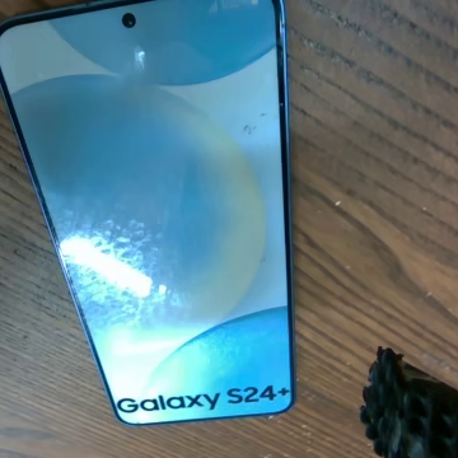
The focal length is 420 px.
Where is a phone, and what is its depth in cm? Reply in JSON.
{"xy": [143, 80], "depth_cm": 10.9}
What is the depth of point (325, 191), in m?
0.133
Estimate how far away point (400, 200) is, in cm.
13.4
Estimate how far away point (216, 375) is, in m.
0.160
